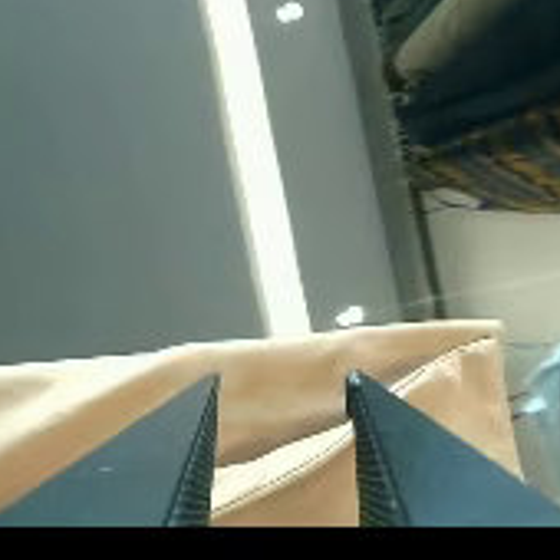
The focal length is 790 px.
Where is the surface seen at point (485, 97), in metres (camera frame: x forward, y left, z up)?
(1.241, -0.324, 0.288)

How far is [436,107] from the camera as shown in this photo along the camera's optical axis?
4.394ft

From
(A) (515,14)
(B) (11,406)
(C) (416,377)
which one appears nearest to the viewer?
(B) (11,406)

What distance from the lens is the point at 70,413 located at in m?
0.357

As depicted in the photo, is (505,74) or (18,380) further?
(505,74)

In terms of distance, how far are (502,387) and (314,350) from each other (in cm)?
17.4

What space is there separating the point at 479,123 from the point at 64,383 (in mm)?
1059

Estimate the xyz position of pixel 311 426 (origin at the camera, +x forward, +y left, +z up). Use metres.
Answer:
(0.429, -0.017, -0.079)

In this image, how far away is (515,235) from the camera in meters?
1.677

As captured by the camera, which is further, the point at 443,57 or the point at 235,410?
the point at 443,57

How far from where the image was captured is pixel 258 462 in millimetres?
396

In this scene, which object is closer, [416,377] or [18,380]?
[18,380]

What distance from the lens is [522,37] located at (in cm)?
111.8

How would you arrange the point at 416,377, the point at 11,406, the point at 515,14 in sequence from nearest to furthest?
the point at 11,406 → the point at 416,377 → the point at 515,14

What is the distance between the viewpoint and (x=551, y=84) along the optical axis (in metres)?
1.127

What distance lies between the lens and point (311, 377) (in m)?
0.434

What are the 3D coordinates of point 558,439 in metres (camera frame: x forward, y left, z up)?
(0.633, -0.222, -0.127)

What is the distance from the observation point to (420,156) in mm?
1421

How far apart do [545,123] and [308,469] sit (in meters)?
0.947

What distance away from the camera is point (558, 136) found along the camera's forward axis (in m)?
1.217

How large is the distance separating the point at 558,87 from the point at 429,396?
0.792m

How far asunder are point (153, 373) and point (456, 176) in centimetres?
114.6

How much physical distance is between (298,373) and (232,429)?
0.163 ft
